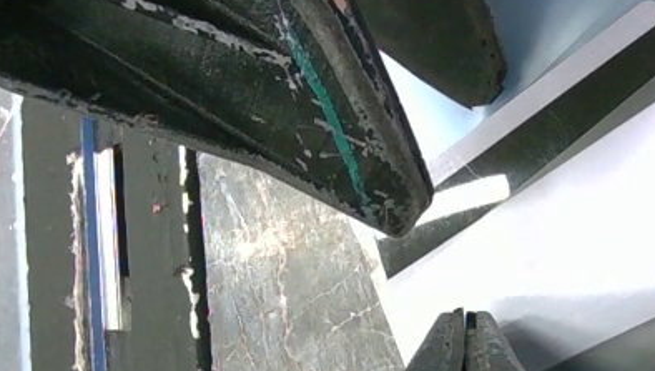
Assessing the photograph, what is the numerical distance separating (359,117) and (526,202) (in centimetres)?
5.6

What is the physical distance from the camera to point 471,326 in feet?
0.431

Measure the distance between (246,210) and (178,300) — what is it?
1.81 inches

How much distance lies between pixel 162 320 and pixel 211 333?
0.093ft

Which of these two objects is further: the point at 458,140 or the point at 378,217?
the point at 458,140

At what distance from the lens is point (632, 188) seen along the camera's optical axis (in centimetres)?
13.6

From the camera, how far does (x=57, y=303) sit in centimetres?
31.2

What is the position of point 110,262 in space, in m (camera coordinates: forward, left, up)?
(0.289, 0.079, -0.030)

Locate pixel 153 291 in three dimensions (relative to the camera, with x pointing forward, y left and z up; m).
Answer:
(0.268, 0.059, -0.038)

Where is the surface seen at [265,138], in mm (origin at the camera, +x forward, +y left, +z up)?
(127, 10, 8)

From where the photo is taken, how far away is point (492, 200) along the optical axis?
0.160 m

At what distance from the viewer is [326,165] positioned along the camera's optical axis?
4.92 inches

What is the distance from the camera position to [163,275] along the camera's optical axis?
26.4 cm

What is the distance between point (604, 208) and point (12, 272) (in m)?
0.282

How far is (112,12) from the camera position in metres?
0.124

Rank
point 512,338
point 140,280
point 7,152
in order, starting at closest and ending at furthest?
point 512,338
point 140,280
point 7,152

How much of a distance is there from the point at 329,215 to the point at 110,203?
11.9 cm

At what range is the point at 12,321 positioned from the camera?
34.1 cm

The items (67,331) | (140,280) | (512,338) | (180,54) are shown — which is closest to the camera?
(180,54)

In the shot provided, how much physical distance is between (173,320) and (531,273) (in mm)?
145

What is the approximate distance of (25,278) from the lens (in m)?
0.335

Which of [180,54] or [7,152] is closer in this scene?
[180,54]

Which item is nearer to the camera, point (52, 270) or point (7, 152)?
point (52, 270)
